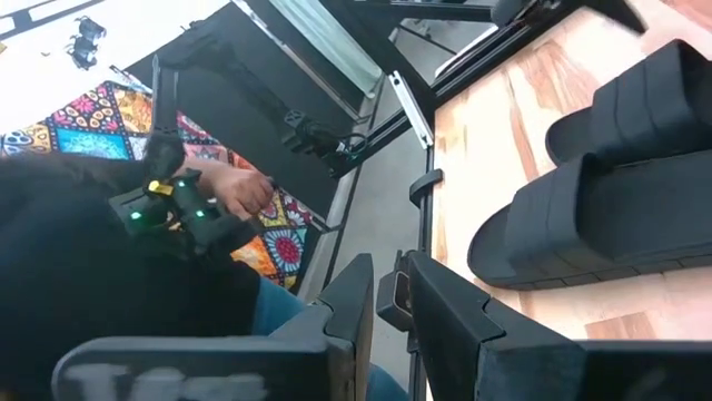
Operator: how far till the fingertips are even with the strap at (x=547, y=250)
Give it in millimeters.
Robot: 134 mm
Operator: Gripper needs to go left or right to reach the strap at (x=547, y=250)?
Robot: right
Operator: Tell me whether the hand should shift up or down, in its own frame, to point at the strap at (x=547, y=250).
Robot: down
